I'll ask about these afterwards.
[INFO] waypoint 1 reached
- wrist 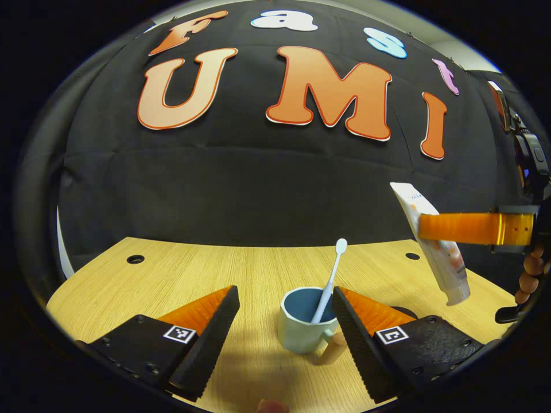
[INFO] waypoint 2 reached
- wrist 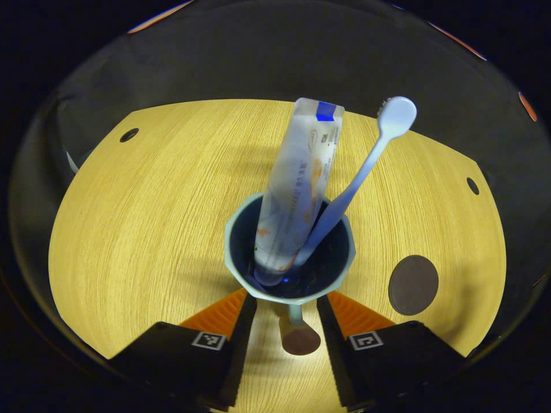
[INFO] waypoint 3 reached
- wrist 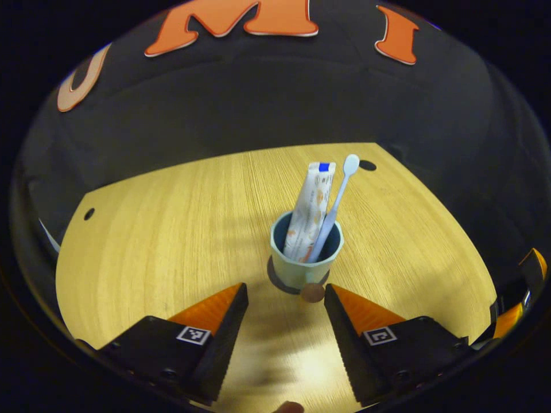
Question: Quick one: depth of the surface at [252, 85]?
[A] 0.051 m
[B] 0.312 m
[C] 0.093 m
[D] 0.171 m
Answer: B

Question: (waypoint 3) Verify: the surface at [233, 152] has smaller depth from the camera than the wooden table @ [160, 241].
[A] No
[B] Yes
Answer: A

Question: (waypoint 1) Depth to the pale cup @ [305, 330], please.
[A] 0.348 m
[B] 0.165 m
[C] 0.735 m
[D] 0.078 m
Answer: B

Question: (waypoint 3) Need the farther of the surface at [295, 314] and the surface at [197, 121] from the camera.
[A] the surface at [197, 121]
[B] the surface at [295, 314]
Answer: A

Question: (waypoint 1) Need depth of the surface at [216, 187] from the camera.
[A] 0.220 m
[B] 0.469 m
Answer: B

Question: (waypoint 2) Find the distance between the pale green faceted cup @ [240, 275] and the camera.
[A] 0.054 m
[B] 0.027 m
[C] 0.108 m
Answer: C

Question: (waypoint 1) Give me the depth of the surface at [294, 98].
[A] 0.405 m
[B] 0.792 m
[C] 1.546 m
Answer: A

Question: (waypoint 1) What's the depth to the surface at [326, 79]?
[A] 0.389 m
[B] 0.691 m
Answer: A

